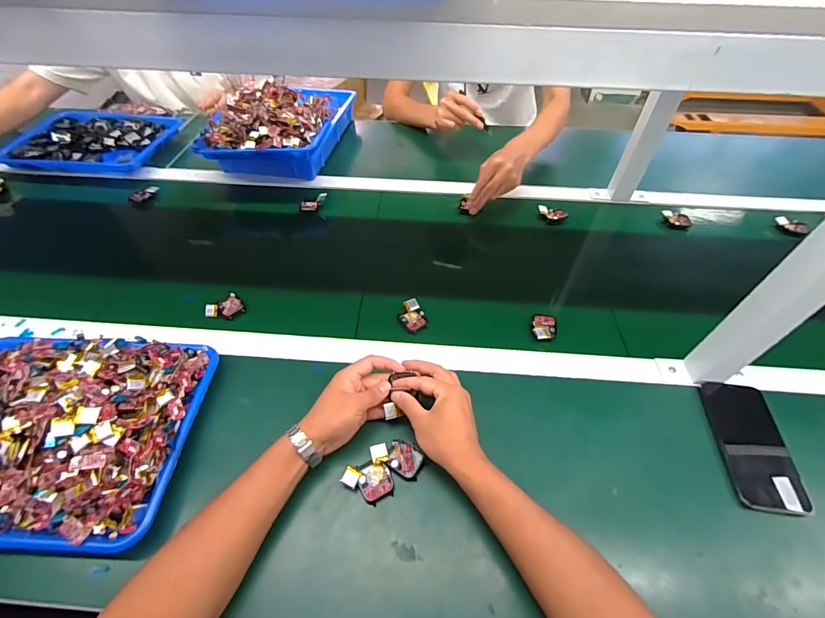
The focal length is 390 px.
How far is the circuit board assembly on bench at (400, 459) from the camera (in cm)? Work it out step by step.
Endpoints: (372, 445), (420, 469)
Physical span ≈ 6.6 cm
Span in pixels = √((420 − 372)² + (469 − 445)²) = 54 px
Distance = focal length × physical span / span in pixels = 390 × 6.6 / 54 = 47.7 cm
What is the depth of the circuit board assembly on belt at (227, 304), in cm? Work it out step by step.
Endpoints: (205, 317), (242, 300)
Physical span ≈ 6.4 cm
Span in pixels = √((242 − 205)² + (317 − 300)²) = 41 px
Distance = focal length × physical span / span in pixels = 390 × 6.4 / 41 = 60.9 cm
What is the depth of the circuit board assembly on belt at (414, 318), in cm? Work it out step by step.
Endpoints: (404, 301), (420, 331)
Physical span ≈ 5.3 cm
Span in pixels = √((420 − 404)² + (331 − 301)²) = 34 px
Distance = focal length × physical span / span in pixels = 390 × 5.3 / 34 = 60.8 cm
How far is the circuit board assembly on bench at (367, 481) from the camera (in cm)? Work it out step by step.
Endpoints: (339, 481), (393, 481)
Physical span ≈ 6.3 cm
Span in pixels = 393 − 339 = 54 px
Distance = focal length × physical span / span in pixels = 390 × 6.3 / 54 = 45.5 cm
